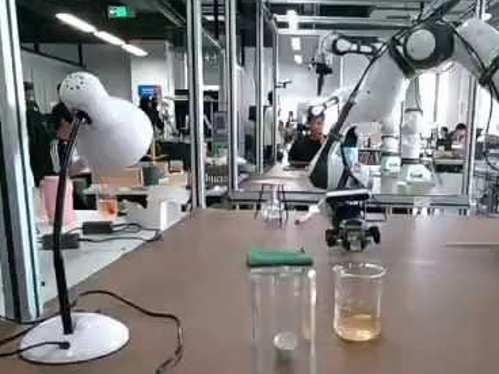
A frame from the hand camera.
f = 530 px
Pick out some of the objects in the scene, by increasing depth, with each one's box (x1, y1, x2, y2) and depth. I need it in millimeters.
1. white desk lamp: [20, 72, 153, 365], 707 mm
2. glass beaker: [334, 262, 385, 341], 740 mm
3. green cloth: [247, 247, 313, 268], 1191 mm
4. black power adapter: [41, 232, 80, 251], 1369 mm
5. black power adapter: [81, 221, 114, 236], 1534 mm
6. glass beaker: [96, 195, 118, 217], 1927 mm

